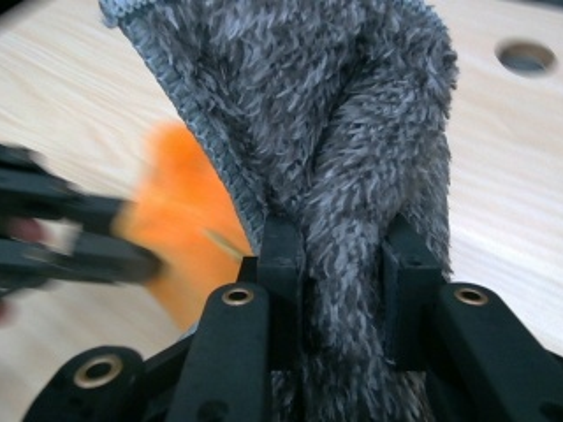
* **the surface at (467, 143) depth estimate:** 292 millimeters
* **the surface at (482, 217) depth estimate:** 258 millimeters
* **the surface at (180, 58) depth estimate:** 81 millimeters
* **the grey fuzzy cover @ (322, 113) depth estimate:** 91 millimeters
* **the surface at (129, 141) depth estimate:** 340 millimeters
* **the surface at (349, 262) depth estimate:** 80 millimeters
